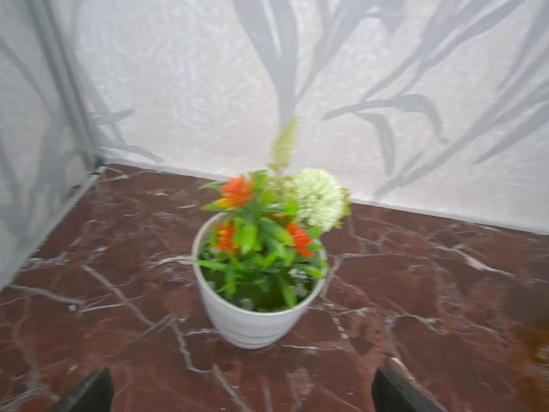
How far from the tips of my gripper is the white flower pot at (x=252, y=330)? About 15.2 centimetres.
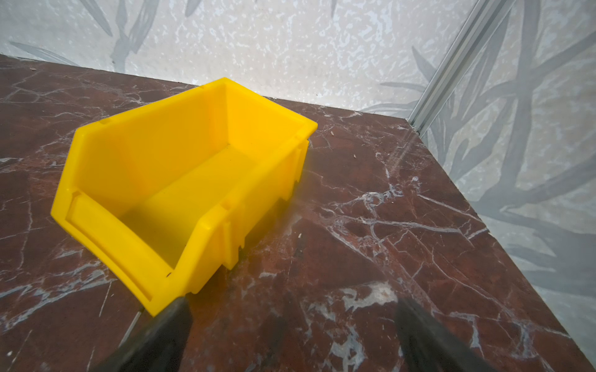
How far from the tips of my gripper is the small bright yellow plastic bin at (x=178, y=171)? About 19.0 centimetres.
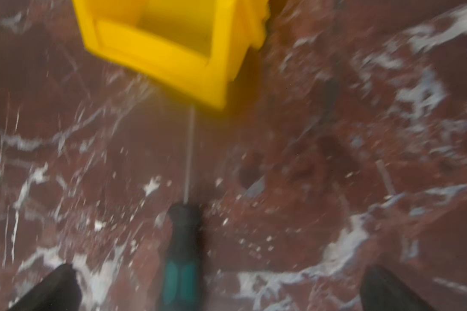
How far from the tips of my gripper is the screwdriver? About 9.7 centimetres.
